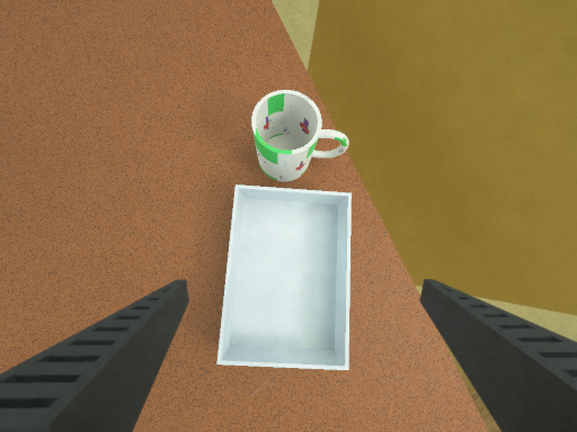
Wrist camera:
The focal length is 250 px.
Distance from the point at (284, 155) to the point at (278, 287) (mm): 175
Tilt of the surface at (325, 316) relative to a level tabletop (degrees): 0
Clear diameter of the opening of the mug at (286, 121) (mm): 69
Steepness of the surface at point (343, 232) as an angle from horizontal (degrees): 88
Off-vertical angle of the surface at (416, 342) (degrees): 90
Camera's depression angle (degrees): 80
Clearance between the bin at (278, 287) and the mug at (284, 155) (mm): 25
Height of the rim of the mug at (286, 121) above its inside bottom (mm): 93
